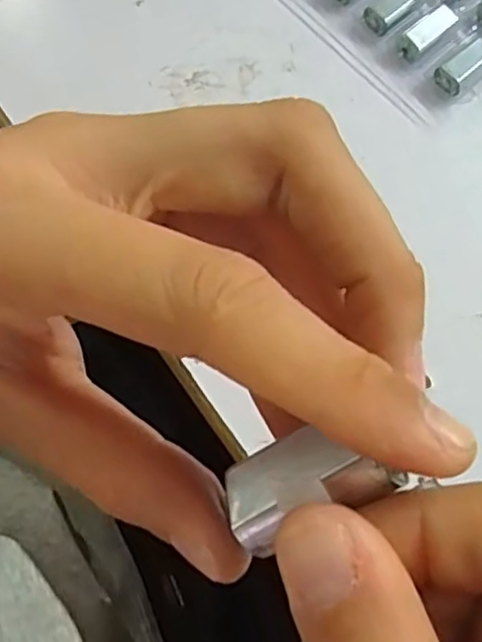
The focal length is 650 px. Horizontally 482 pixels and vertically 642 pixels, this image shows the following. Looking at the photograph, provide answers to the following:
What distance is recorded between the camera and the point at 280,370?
0.090m

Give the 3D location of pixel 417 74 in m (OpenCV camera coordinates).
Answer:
(0.083, -0.116, 0.291)

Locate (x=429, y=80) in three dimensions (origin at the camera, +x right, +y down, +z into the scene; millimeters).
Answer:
(88, -113, 289)

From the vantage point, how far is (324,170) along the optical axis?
9.9 cm

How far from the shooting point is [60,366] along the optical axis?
0.128m

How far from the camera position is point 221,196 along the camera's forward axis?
0.105 m

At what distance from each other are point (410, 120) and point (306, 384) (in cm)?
23.5

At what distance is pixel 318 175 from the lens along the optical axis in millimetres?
99

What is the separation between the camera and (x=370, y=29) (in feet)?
0.977

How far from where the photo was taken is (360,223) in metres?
0.098

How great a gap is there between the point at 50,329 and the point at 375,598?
0.072m

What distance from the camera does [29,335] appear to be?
4.71 inches

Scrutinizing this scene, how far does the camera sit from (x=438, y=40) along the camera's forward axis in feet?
0.951

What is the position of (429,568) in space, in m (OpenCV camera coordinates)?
(0.028, 0.035, 0.097)
